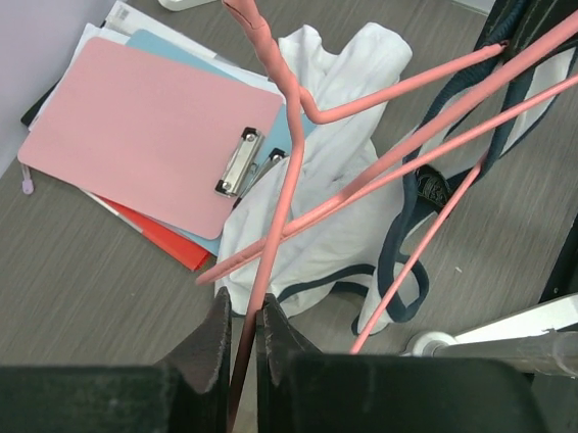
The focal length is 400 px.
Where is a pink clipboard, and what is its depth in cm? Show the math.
Location: (140, 128)
Endpoints: (119, 203), (178, 62)
Apparent size = √((178 − 119)² + (203 − 62)²) = 153 px
Real size ≈ 21.7 cm
Distance = focal length × real size ÷ apparent size = 400 × 21.7 ÷ 153 = 56.7 cm
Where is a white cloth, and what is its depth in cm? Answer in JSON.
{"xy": [340, 150], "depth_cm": 48.8}
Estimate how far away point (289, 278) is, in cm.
40.9
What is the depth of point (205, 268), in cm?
51.1
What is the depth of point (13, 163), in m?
0.573
